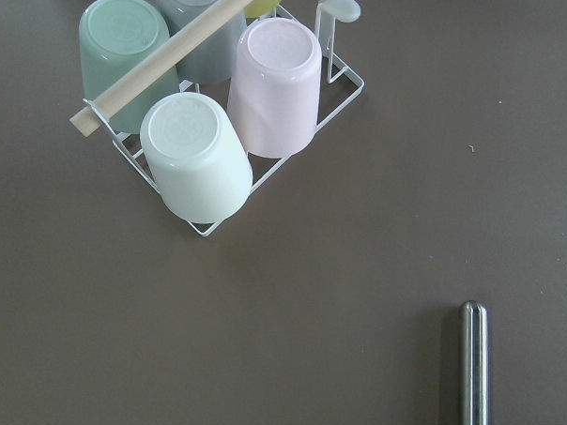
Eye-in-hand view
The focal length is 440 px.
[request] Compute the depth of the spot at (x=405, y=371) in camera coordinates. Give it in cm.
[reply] 40.5
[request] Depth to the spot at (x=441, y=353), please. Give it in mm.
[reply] 410
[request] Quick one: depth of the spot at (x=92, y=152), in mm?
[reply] 434
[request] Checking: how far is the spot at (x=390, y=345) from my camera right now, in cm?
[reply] 40.9
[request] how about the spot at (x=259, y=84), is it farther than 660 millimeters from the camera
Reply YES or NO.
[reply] NO
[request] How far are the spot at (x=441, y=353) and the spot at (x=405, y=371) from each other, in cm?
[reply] 3.9
